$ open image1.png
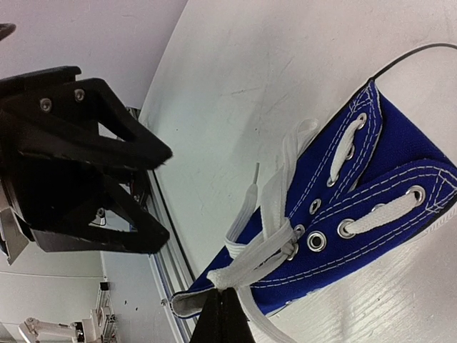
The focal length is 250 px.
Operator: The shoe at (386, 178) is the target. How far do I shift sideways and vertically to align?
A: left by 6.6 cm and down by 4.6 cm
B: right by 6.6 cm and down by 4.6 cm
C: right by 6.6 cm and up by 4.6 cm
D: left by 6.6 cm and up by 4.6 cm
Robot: C
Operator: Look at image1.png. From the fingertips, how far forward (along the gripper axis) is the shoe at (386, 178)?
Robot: 1.6 cm.
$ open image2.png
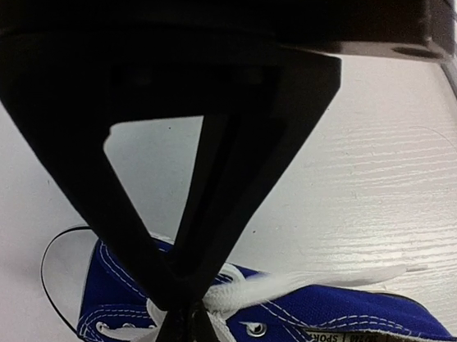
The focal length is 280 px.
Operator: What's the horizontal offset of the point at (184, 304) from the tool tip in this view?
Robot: Left by 0.2 cm.
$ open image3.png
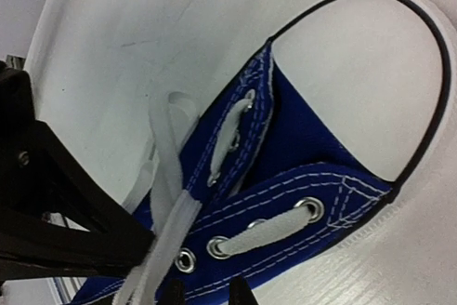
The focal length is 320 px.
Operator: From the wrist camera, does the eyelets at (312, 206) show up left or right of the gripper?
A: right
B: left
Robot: A
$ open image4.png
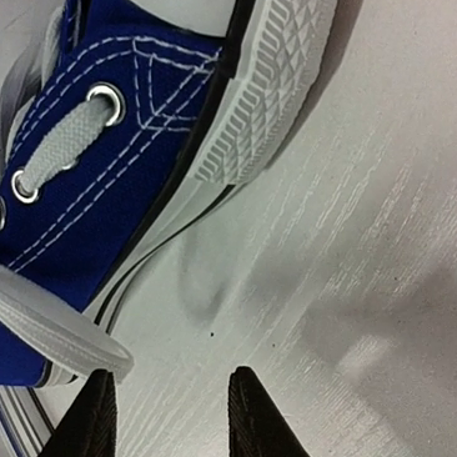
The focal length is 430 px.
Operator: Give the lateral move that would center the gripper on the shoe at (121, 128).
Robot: Left by 1.3 cm.
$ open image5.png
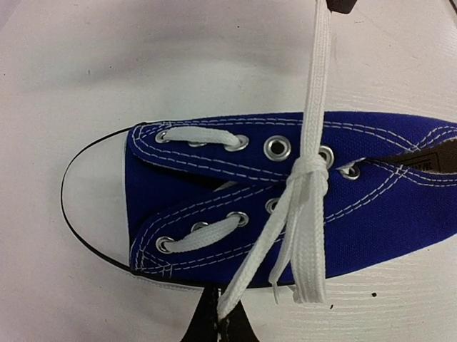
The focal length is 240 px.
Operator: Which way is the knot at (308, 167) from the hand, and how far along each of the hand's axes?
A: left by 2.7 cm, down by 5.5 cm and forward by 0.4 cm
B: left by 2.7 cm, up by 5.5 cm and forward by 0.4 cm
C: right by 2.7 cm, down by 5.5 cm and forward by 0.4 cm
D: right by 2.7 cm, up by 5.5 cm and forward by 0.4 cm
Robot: D
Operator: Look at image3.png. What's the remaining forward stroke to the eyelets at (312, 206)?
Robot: 1.2 cm.
